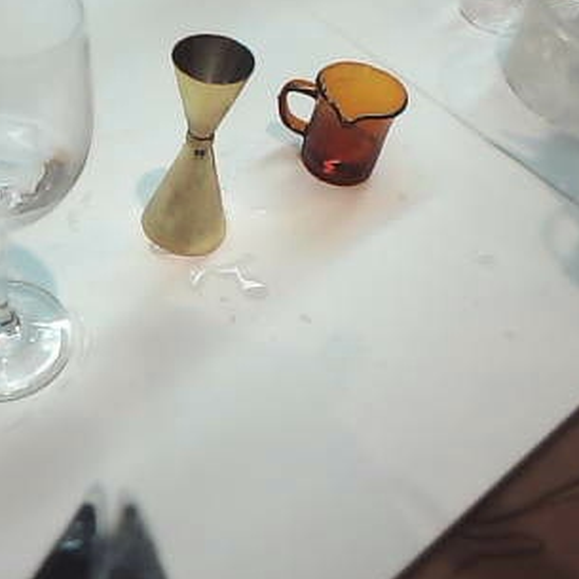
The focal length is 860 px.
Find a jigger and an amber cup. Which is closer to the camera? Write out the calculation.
Jigger: pixel (185, 213), depth ~ 49.2 cm
Amber cup: pixel (357, 95), depth ~ 56.3 cm
Compare the depths: 49.2 < 56.3
Closer: jigger
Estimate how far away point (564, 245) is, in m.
0.555
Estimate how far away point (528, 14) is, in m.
0.663
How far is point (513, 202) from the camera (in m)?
0.579
